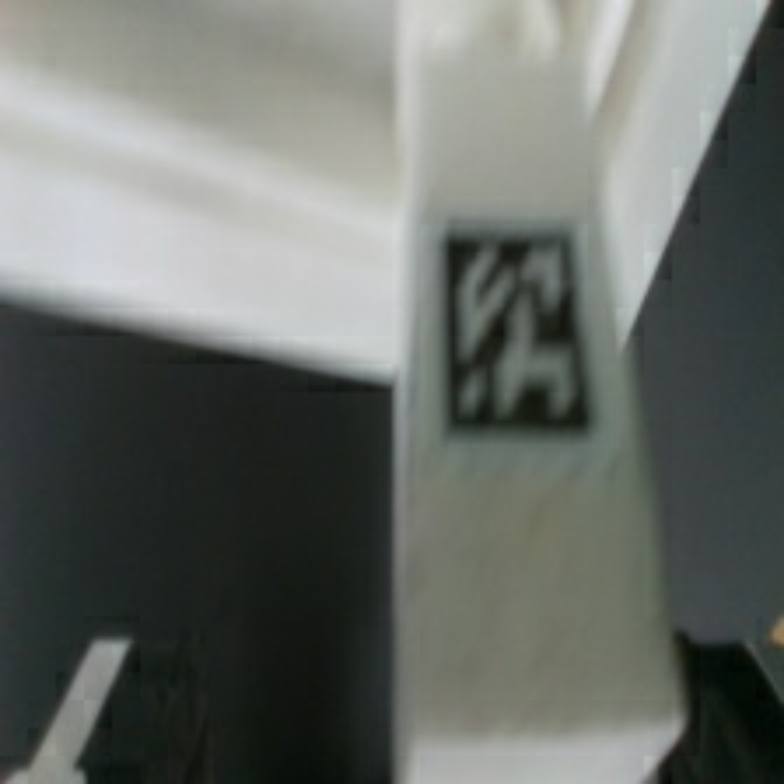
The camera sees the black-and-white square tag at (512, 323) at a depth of 8.1 cm.
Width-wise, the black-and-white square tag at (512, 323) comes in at 1.9 cm.
